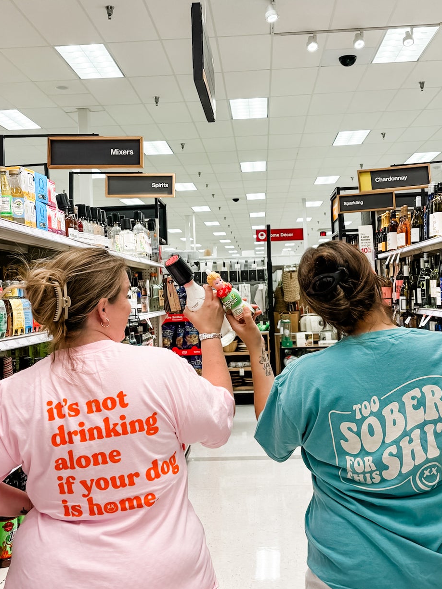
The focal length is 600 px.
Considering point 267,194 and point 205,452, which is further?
point 267,194

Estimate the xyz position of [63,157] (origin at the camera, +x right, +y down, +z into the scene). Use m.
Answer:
(-1.58, -1.38, 5.99)

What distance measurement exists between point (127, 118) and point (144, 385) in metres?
8.55

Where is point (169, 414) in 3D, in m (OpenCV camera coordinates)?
(-0.12, 0.28, 1.45)

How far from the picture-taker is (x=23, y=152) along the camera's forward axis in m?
11.2

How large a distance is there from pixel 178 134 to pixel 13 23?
4.29 m

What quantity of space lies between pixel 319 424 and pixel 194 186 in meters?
13.4

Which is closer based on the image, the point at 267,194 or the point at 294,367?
the point at 294,367

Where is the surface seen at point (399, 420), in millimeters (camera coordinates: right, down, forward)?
(446, 312, 1514)

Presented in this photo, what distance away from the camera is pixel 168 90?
8.23 meters

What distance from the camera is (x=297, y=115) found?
373 inches

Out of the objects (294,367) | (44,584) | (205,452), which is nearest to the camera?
(44,584)

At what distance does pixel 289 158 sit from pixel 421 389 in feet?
36.8

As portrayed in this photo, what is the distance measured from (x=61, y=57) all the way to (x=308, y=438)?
22.0 ft

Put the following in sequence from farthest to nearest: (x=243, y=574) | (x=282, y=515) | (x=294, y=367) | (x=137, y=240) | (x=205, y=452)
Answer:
(x=205, y=452), (x=137, y=240), (x=282, y=515), (x=243, y=574), (x=294, y=367)

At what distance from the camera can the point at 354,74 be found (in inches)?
309

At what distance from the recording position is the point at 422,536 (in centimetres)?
152

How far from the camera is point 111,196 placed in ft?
24.8

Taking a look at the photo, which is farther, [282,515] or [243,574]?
[282,515]

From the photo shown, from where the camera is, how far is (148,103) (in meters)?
8.70

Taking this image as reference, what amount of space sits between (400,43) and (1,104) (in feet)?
18.2

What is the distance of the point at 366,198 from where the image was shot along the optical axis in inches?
291

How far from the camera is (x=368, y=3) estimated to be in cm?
606
